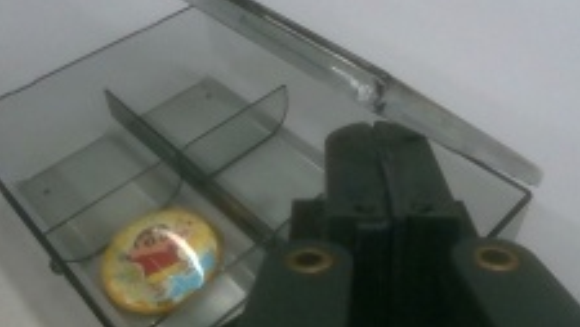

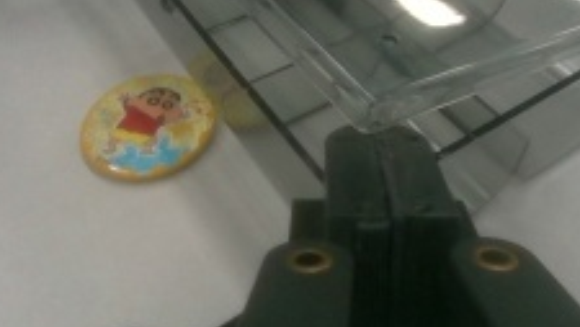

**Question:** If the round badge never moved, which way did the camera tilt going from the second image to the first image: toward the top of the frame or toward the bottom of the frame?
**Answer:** Toward the top of the frame

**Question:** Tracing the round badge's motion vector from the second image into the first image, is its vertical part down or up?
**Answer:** Down

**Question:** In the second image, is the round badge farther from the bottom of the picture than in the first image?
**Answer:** Yes

